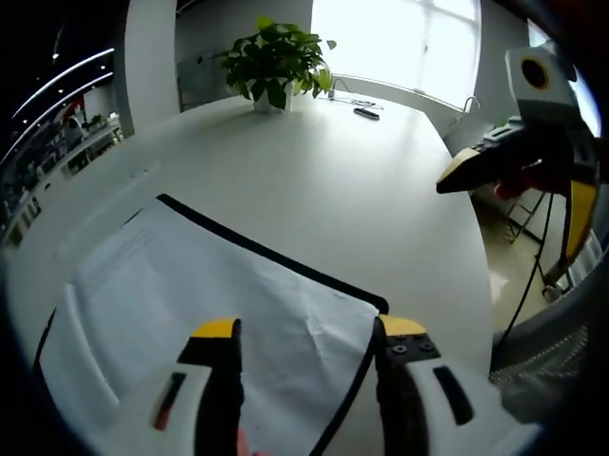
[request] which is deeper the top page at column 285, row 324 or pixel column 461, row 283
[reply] Pixel column 461, row 283
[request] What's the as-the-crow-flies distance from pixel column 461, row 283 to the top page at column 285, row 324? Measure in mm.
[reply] 180mm
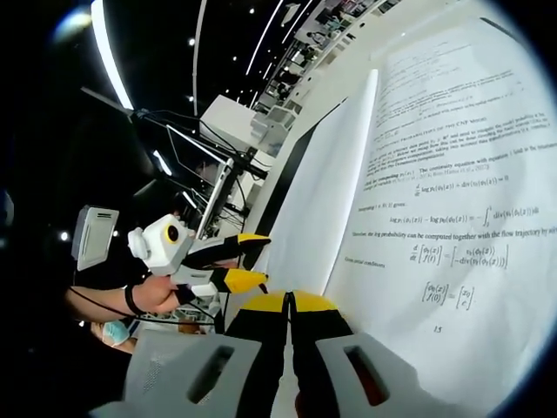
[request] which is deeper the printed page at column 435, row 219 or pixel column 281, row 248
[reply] Pixel column 281, row 248
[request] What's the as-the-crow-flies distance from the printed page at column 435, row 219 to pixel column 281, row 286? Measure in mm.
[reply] 145mm
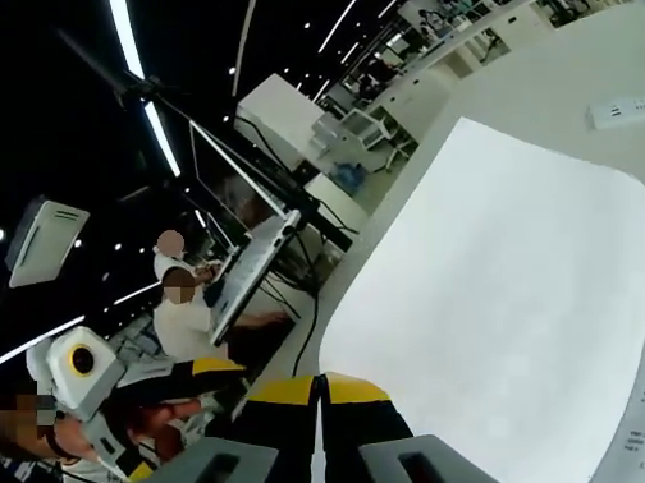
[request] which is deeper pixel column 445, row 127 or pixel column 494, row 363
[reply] Pixel column 445, row 127
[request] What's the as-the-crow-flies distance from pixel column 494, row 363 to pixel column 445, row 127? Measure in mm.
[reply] 582mm
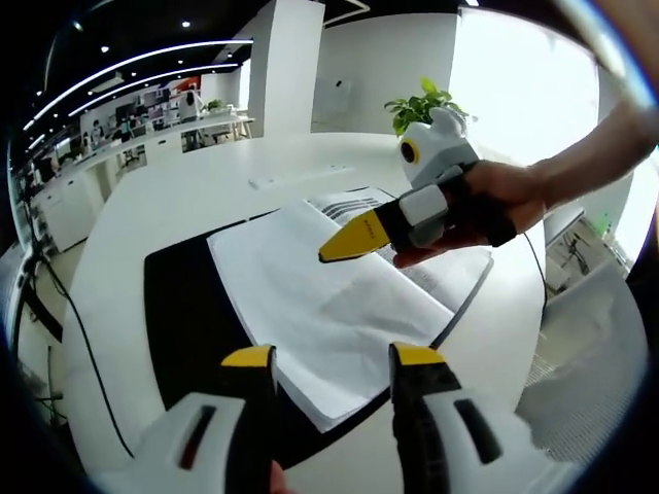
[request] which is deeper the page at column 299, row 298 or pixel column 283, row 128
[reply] Pixel column 283, row 128
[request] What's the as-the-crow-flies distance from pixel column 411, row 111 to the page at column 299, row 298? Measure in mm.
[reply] 882mm
